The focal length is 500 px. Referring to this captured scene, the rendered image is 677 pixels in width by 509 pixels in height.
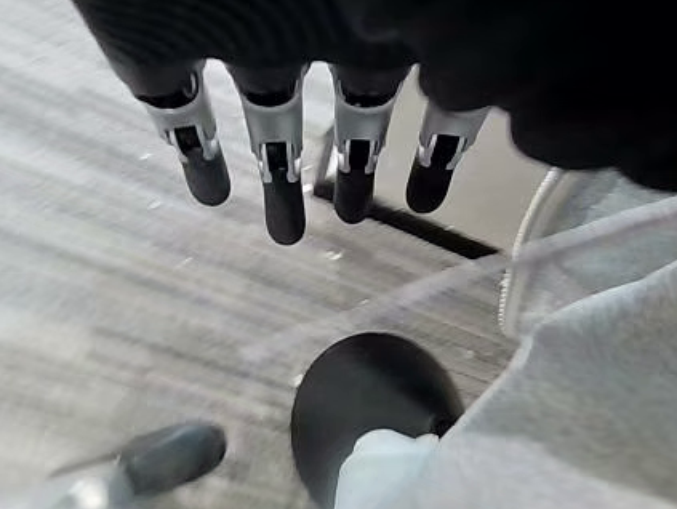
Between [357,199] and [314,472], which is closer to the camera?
[357,199]

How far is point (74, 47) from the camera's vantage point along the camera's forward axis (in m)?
0.710

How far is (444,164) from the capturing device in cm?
17.5

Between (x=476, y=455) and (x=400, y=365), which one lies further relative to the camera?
(x=400, y=365)

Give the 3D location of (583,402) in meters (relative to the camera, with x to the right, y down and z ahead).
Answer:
(0.082, 0.050, 0.172)

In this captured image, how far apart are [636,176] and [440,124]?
0.215ft

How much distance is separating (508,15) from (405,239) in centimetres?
74.6

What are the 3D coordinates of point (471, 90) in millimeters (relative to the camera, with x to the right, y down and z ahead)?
(23, -29, 92)

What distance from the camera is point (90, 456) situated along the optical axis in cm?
57.4

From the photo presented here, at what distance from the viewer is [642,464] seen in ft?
0.537

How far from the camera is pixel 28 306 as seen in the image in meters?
0.593

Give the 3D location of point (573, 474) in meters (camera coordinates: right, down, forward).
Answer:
(0.081, 0.076, 0.176)

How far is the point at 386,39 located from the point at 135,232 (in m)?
0.647

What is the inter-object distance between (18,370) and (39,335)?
46mm

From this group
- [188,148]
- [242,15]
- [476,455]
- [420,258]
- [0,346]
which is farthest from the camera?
[420,258]

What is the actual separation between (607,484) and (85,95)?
0.749 metres

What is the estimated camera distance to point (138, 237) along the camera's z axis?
0.663m

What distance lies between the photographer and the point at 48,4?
0.715 metres

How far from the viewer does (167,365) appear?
63.1cm

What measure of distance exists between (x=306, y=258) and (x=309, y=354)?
0.143 meters

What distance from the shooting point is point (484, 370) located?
81.2 cm

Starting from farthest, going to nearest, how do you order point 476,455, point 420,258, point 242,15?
point 420,258
point 476,455
point 242,15

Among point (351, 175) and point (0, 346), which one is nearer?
point (351, 175)
